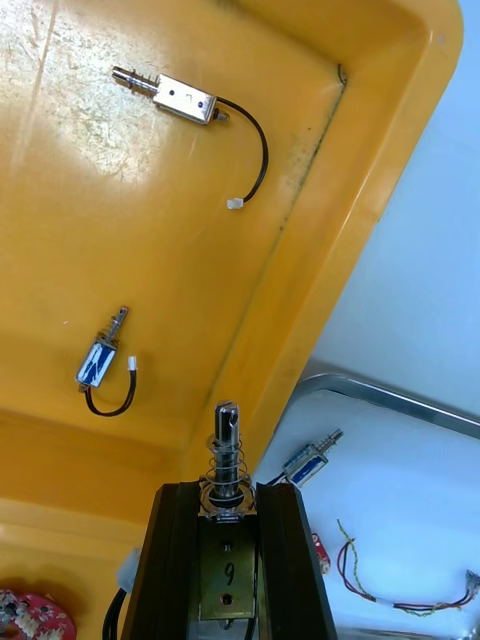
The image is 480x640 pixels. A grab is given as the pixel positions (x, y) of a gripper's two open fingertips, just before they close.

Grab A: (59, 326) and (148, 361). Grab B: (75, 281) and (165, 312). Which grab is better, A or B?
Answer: A

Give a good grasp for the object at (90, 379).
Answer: [[78, 329], [133, 354]]

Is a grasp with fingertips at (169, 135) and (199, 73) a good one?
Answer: Yes

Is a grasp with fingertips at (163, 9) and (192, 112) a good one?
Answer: No

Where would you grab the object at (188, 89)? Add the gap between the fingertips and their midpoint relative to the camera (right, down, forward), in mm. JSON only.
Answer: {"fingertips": [[173, 137], [195, 67]], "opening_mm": 36, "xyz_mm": [-25, -111, 210]}

